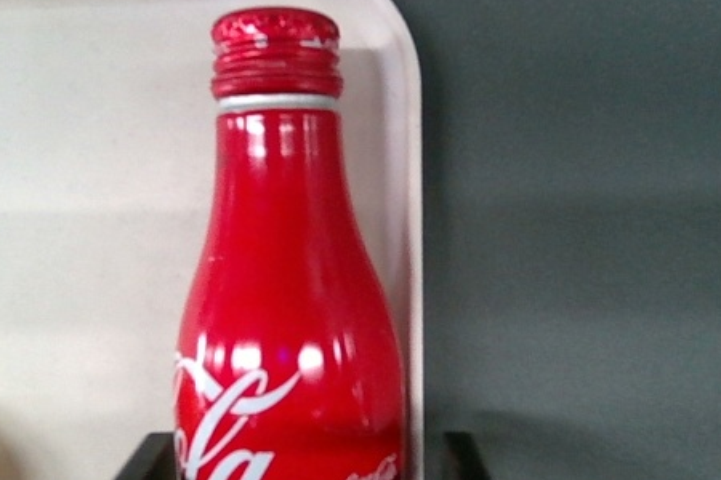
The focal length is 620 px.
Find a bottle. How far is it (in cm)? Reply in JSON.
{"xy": [289, 381], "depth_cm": 12.3}
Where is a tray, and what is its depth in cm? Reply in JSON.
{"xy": [18, 109], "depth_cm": 17.3}
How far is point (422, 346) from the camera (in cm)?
17.1
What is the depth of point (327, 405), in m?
0.124
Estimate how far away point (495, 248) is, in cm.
16.7
